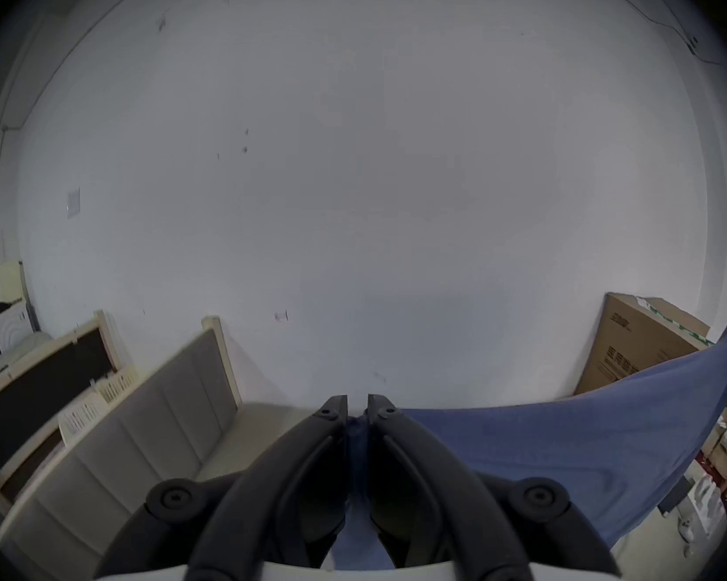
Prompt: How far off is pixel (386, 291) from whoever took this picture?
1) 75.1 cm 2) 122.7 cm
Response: 1

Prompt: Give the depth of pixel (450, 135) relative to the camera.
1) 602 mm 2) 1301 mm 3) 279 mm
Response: 1

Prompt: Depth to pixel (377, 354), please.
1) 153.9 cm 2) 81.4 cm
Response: 2

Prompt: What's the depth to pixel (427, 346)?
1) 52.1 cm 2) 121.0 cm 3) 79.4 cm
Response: 3

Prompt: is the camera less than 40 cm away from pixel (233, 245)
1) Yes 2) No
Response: 2

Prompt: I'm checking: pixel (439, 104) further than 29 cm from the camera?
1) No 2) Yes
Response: 2

